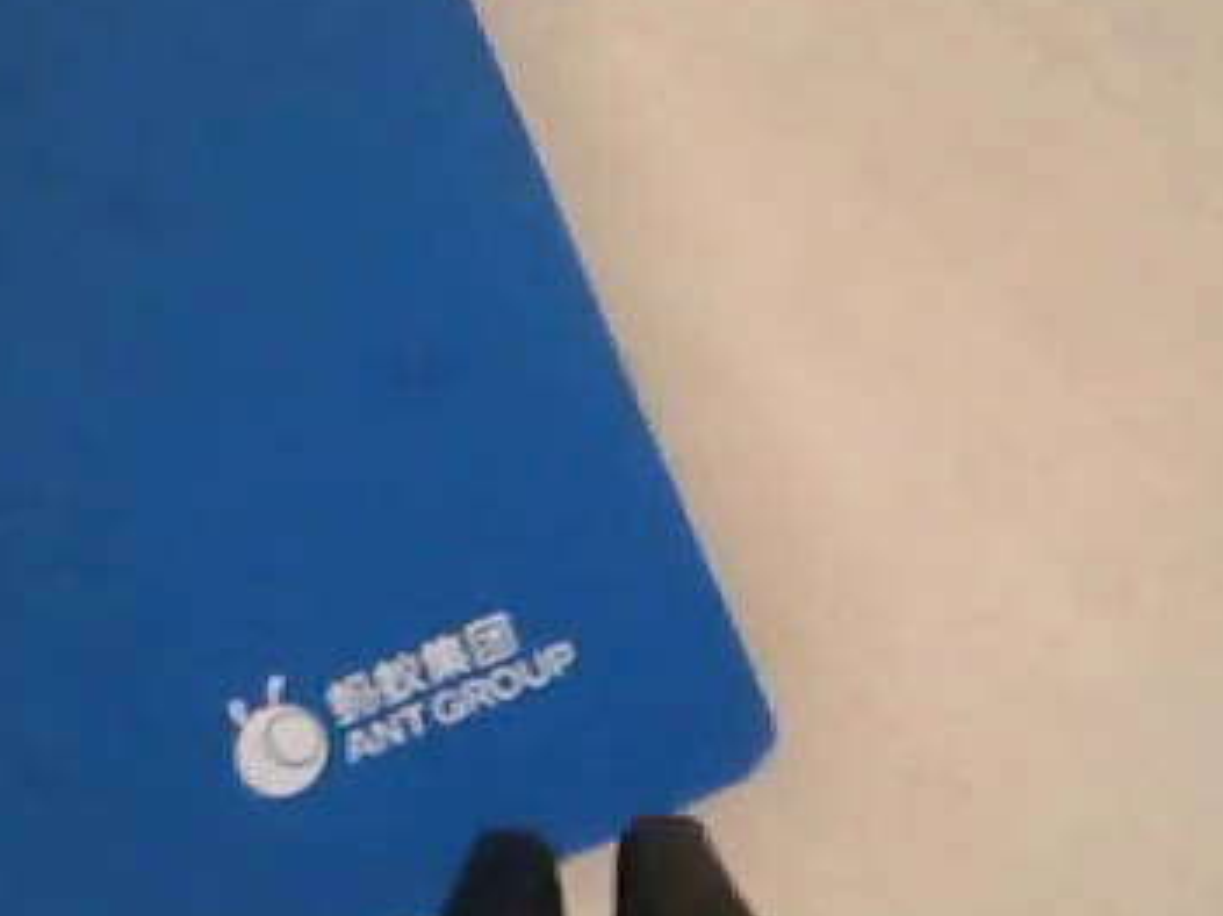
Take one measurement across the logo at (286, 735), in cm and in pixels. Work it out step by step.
True size ≈ 1.0 cm
Edge pixels: (233, 767), (317, 717)
Size in the image = √((317 − 233)² + (767 − 717)²) = 98 px
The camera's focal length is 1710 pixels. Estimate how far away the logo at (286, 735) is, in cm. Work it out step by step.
Depth = focal length × true size ÷ size in the image = 1710 × 1.0 ÷ 98 = 17.4 cm
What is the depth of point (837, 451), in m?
0.191
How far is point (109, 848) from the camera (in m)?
0.182
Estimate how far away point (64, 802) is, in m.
0.183
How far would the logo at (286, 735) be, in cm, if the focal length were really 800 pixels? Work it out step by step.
Depth = focal length × true size ÷ size in the image = 800 × 1.0 ÷ 98 = 8.2 cm
